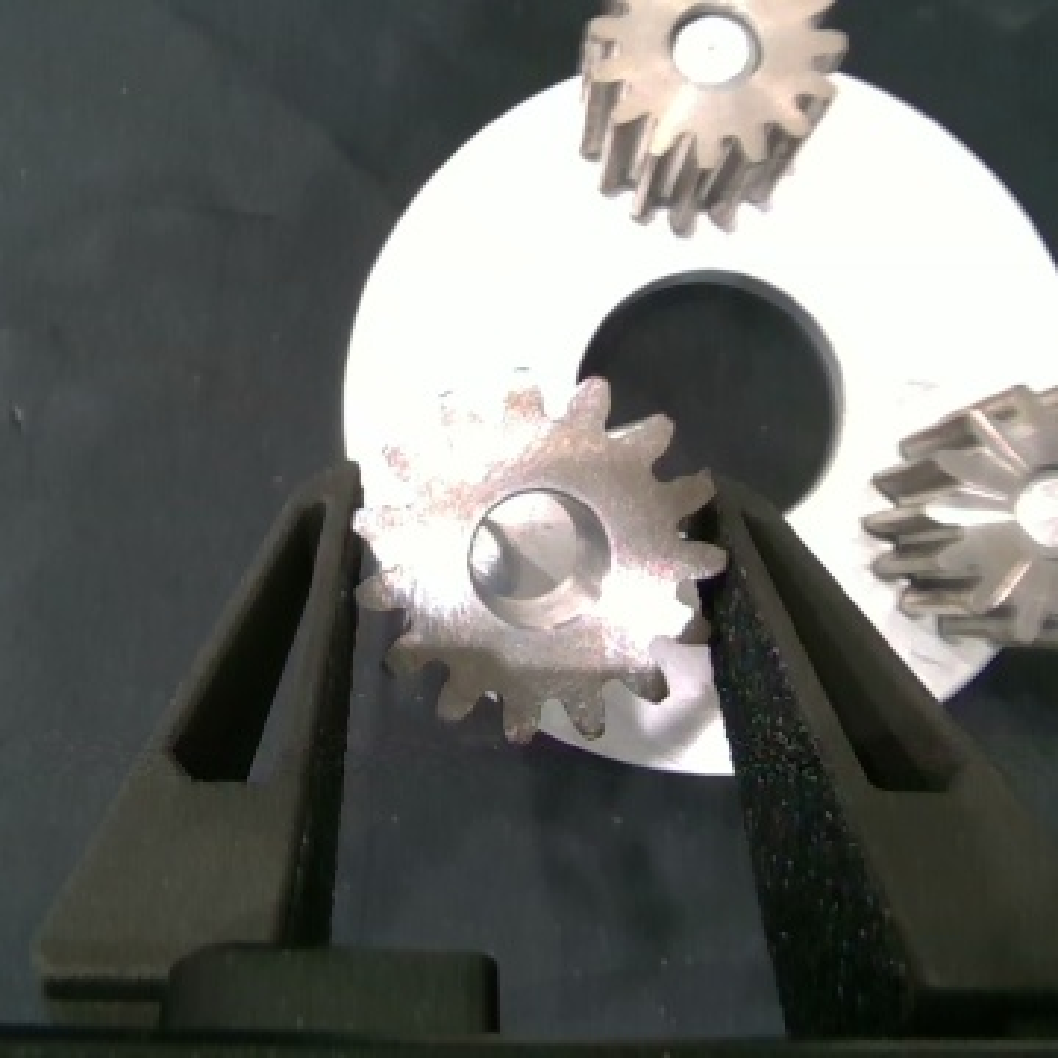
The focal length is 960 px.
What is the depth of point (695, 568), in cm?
10.5
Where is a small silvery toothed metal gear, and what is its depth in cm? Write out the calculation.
Location: (1030, 533)
Edges: (1034, 392), (1034, 645)
Span in the image = 645 - 392 = 253 px
Real span: about 3.9 cm
Depth = focal length * real span / span in the image = 960 * 3.9 / 253 = 14.8 cm
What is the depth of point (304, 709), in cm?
8.2
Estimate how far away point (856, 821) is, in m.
0.074
